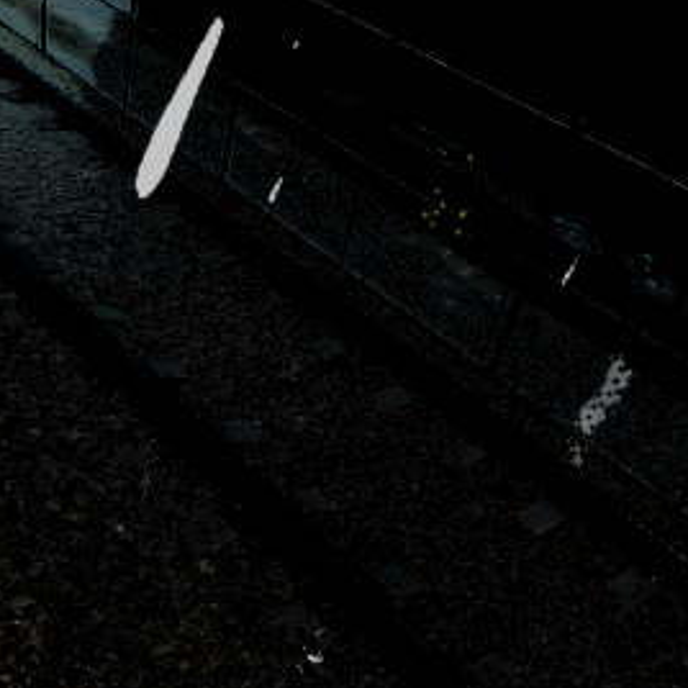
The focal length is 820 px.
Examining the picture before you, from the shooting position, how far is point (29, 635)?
367 centimetres

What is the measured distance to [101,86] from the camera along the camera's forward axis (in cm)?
1212

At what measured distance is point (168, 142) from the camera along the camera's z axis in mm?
1219

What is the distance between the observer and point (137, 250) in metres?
7.40

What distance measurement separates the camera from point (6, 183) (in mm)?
7920

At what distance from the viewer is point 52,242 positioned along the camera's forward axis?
7.11 m

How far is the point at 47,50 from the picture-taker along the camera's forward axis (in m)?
12.9

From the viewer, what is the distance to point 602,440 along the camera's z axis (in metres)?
7.45
